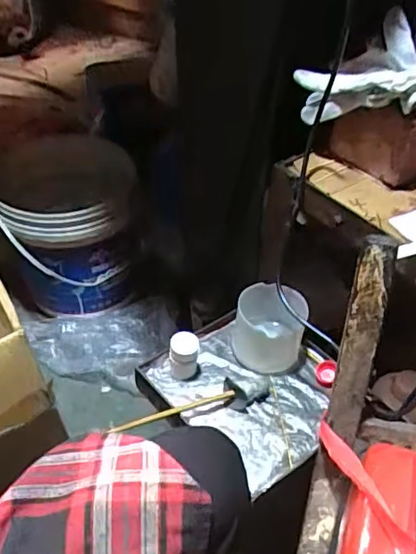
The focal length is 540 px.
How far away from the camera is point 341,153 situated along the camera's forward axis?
0.658 m

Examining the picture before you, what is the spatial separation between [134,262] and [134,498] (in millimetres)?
708

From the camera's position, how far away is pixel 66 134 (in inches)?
45.14

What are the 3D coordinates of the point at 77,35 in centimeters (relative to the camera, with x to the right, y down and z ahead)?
(-41.1, -76.2, 186.8)

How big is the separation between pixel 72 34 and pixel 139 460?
5.855ft

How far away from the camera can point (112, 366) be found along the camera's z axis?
0.983m

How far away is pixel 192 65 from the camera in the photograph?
1070 millimetres

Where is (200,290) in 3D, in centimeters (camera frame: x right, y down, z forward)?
(-1.3, 2.8, 101.6)

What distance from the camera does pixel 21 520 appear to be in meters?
0.368

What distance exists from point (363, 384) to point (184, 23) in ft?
2.277

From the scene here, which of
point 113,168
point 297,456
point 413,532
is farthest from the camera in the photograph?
point 113,168

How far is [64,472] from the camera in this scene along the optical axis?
0.389 meters

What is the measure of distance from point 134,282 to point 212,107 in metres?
0.422

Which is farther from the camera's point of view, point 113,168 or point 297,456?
point 113,168

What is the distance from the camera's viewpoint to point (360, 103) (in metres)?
0.596

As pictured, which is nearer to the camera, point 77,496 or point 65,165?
point 77,496

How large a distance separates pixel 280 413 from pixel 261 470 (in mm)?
90

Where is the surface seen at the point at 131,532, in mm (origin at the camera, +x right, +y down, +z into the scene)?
(-52, 174, 354)

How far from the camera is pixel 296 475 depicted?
73.5cm

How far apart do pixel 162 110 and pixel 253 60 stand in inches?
10.62

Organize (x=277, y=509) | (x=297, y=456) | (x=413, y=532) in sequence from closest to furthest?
(x=413, y=532), (x=297, y=456), (x=277, y=509)

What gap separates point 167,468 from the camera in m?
0.371

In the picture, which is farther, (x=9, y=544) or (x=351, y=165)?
(x=351, y=165)
